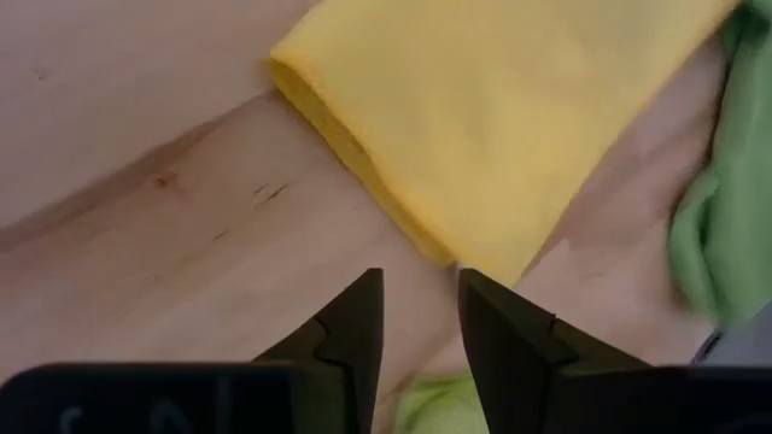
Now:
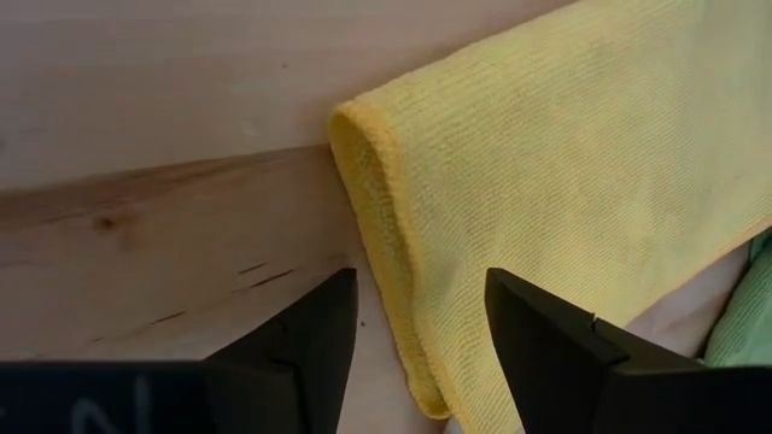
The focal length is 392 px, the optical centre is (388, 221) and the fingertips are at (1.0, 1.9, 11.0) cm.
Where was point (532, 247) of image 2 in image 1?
[470, 113]
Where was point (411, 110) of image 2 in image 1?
[319, 39]
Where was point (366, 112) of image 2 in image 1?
[288, 54]
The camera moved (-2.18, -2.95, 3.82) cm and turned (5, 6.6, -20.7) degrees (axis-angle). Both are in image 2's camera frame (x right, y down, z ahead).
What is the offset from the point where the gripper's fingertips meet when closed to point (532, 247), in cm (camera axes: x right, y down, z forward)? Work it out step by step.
Match in image 1: (470, 113)
Lens distortion: small
Corrected for the turn = (470, 113) rotated by (-5, -6.6, 20.7) degrees = (449, 177)
Disparity in x = 449 − 532 = -83 px
Pixels from centre = 449 − 388 = 61 px
Depth = (focal length × move right − pixels from centre × move ahead) / disparity = (392 × (-2.18) − 61 × 3.82) / (-83) = (-854.56 − 233.02) / (-83) = -1087.58 / (-83) = 13.1 cm
Right of the camera = (x − centre x) × depth / focal length = (532 − 388) × 13.1 / 392 = 4.8 cm
Down from the camera = (y − centre y) × depth / focal length = (247 − 221) × 13.1 / 392 = 0.9 cm
From the fingertips = (right, down, depth) − fingertips = (4.8, 0.9, 13.1) − (1.0, 1.9, 11.0) = (3.8, -1.0, 2.1) cm
Between the fingers? no
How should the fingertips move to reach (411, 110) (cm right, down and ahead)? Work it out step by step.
Match in image 1: (319, 39)
Lens distortion: small
Corrected for the turn = (319, 39) rotated by (-5, -6.6, 20.7) degrees = (338, 56)
Disparity in x = 338 − 411 = -73 px
Pixels from centre = 338 − 388 = -50 px
Depth = (focal length × move right − pixels from centre × move ahead) / disparity = (392 × (-2.18) − (-50) × 3.82) / (-73) = (-854.56 − (-191)) / (-73) = -663.56 / (-73) = 9.1 cm
Right of the camera = (x − centre x) × depth / focal length = (411 − 388) × 9.1 / 392 = 0.5 cm
Down from the camera = (y − centre y) × depth / focal length = (110 − 221) × 9.1 / 392 = -2.6 cm
From the fingertips = (right, down, depth) − fingertips = (0.5, -2.6, 9.1) − (1.0, 1.9, 11.0) = (-0.5, -4.5, -1.9) cm
Between the fingers? no
